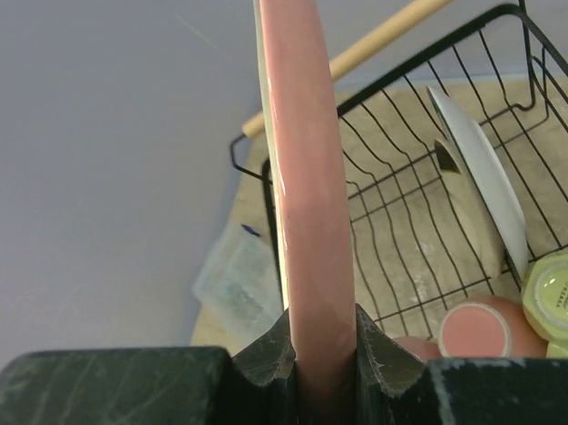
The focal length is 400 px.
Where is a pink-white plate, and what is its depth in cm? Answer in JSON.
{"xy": [306, 217], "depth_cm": 7.9}
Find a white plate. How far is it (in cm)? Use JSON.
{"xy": [482, 180], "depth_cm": 28.0}
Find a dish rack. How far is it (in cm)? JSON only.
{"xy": [396, 29], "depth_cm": 34.9}
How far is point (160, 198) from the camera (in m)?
0.62
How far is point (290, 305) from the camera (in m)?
0.08
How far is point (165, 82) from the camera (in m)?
0.60
